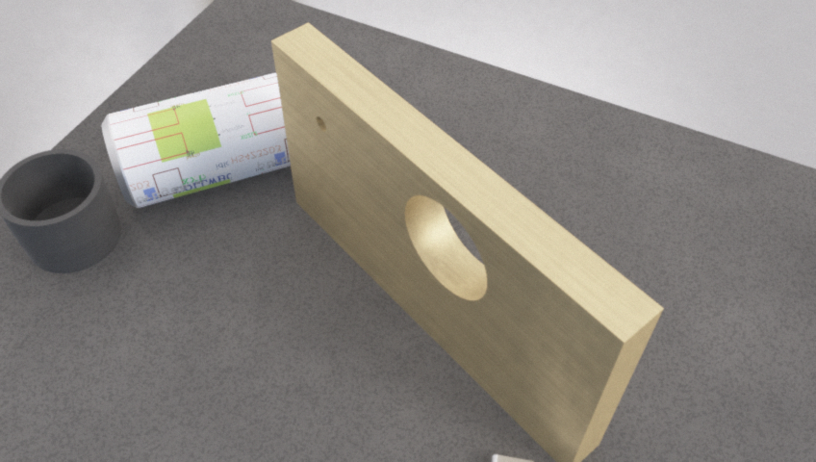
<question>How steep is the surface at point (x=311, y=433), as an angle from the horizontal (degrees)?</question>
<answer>0 degrees.</answer>
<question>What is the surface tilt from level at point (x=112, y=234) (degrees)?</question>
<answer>87 degrees.</answer>
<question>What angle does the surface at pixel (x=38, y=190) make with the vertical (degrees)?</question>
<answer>2 degrees.</answer>
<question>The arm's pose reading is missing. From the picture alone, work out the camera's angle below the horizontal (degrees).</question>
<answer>51 degrees.</answer>
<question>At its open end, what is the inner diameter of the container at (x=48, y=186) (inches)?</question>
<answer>1.8 in.</answer>
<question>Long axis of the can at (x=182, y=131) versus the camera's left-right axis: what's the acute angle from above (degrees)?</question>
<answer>22 degrees.</answer>
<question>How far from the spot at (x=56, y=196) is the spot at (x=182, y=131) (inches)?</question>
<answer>3.4 in.</answer>
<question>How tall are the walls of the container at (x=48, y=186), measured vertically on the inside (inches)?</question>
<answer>1.4 in.</answer>
